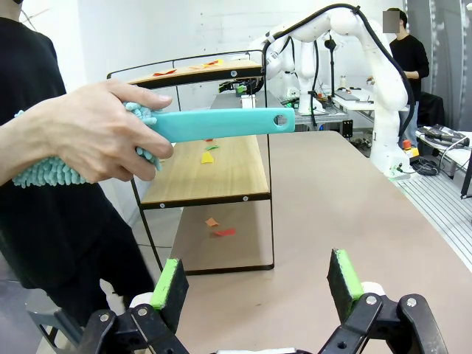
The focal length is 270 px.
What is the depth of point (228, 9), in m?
2.72
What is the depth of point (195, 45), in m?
2.84
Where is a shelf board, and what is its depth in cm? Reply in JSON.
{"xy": [184, 75], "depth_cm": 30.9}
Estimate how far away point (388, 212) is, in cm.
57.7
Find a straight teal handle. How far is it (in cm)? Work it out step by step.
Pixel: (189, 125)
Endpoints: (222, 109), (223, 137)
Size in pixels = sqrt((223 - 222)**2 + (137 - 109)**2) = 28 px
Physical size ~ 2.8 cm
Depth = focal length * physical size / size in pixels = 270 * 2.8 / 28 = 27.0 cm
